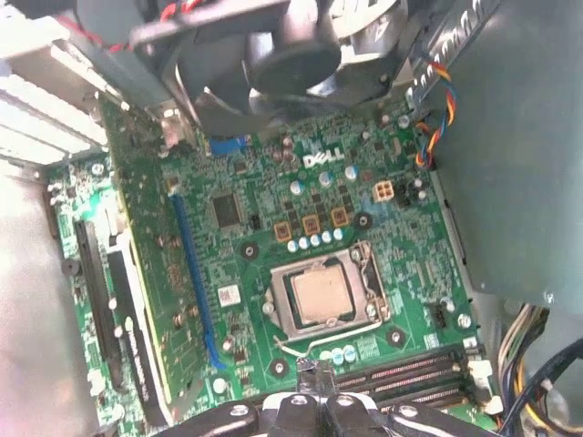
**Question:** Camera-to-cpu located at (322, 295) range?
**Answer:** The camera is 223 mm from the cpu located at (322, 295).

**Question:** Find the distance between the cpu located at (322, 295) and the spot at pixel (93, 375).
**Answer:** About 153 mm apart.

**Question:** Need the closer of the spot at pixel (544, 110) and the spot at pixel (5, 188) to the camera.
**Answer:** The spot at pixel (544, 110) is the nearer one.

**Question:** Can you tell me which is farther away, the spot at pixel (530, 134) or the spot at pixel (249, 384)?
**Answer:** It would be the spot at pixel (249, 384).

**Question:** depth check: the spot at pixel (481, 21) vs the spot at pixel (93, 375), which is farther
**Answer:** The spot at pixel (93, 375) is the more distant one.

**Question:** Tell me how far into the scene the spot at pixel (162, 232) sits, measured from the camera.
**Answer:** 196 mm, roughly.

